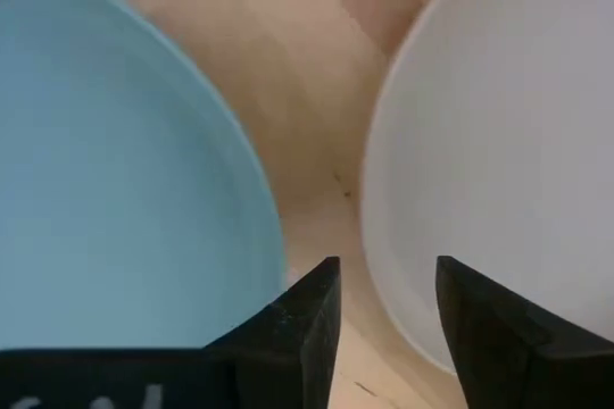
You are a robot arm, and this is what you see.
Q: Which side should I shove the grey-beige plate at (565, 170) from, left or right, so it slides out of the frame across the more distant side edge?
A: right
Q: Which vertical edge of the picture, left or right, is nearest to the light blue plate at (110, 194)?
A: left
